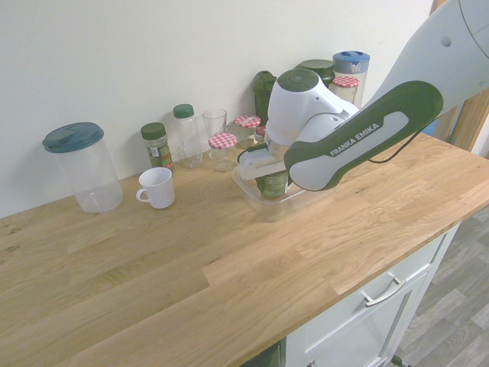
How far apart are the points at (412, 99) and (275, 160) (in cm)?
35.1
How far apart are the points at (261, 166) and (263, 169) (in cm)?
1.4
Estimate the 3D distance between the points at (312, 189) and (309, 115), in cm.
13.2
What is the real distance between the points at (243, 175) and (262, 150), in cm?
7.4
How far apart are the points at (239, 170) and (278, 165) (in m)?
0.09
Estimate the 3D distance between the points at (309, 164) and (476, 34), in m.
0.24
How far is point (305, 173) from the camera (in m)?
0.48
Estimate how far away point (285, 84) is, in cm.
50.2
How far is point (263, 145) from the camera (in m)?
0.63
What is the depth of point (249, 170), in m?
0.66
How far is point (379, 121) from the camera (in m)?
0.37
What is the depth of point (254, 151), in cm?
62.9
